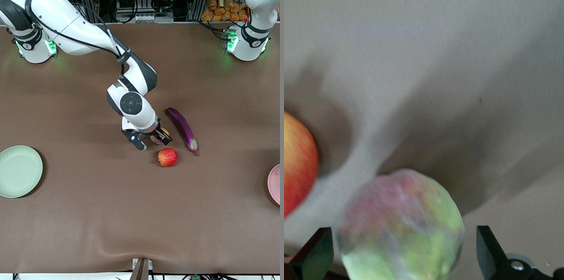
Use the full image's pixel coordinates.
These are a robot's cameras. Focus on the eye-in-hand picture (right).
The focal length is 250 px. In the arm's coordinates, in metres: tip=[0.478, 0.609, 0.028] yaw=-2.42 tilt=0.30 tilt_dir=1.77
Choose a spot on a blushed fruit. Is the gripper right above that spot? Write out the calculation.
Blushed fruit: at (402, 229)
Going straight down, the gripper lands at: (405, 231)
Offset right in the picture ~ 0.005 m
Offset up in the picture ~ 0.025 m
Picture right, in the arm's axes = (cos(yaw), sin(yaw)) = (cos(-2.42), sin(-2.42)) = (-0.751, -0.661)
Picture up, in the arm's axes = (-sin(yaw), cos(yaw)) = (0.661, -0.751)
Move = offset right * picture right + offset up * picture up = 0.005 * (-0.751, -0.661) + 0.025 * (0.661, -0.751) = (0.013, -0.022) m
Target = tip + move = (0.478, 0.609) + (0.013, -0.022) = (0.491, 0.587) m
Length of the move = sqrt(0.013**2 + (-0.022)**2) = 0.026 m
Lined up (within 0.02 m)? 0.026 >= 0.02, so no
